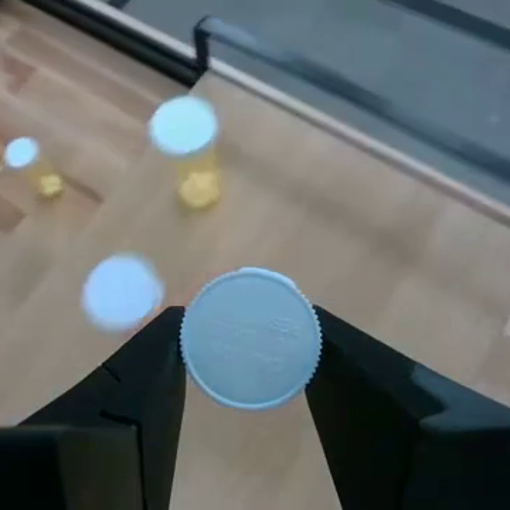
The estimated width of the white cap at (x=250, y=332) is 27 millimeters.
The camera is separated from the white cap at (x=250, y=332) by 90 millimeters.
